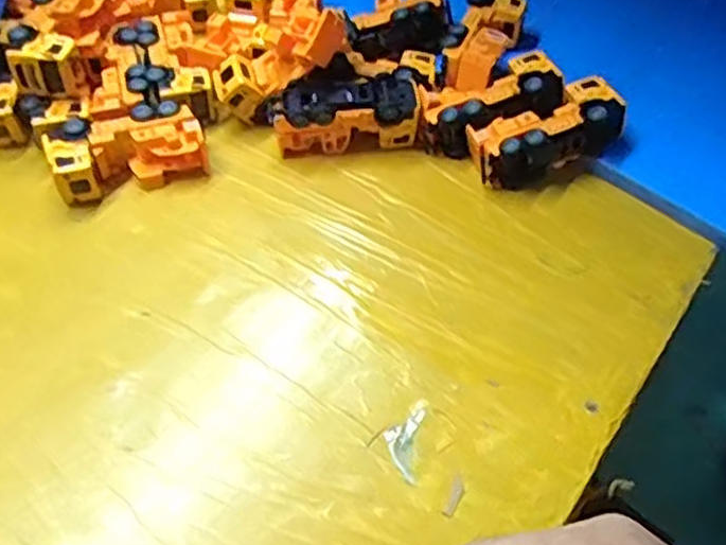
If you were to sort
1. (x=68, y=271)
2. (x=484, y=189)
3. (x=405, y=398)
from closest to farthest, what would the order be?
(x=405, y=398) < (x=68, y=271) < (x=484, y=189)

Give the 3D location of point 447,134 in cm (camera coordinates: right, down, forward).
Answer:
(6.1, -9.9, 52.3)

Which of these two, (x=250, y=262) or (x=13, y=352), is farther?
(x=250, y=262)

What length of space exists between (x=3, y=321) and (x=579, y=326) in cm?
34.6

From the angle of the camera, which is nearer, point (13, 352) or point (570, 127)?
point (13, 352)

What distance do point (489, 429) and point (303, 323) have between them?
12.5 centimetres

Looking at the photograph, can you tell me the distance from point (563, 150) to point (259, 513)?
1.024 ft

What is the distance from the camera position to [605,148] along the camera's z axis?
0.517 m

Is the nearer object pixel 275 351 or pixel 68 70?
pixel 275 351

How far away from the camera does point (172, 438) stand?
0.392 metres

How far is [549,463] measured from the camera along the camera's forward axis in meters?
0.390

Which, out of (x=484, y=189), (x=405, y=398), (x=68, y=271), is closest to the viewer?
(x=405, y=398)

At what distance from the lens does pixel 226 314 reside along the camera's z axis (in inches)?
17.62

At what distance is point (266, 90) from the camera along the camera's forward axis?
0.530 m

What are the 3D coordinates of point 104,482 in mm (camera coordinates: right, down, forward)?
(-132, 108, 376)

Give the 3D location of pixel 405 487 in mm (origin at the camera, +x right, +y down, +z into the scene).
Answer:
(22, 111, 380)

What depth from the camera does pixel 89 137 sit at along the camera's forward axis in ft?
1.609

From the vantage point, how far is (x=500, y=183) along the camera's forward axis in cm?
51.8

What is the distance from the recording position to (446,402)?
41.2 cm

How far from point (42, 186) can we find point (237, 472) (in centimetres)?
26.0

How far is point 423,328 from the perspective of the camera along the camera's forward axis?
0.442 m

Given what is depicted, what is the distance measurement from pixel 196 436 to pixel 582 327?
0.236 metres

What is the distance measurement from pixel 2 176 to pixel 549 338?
0.387 metres
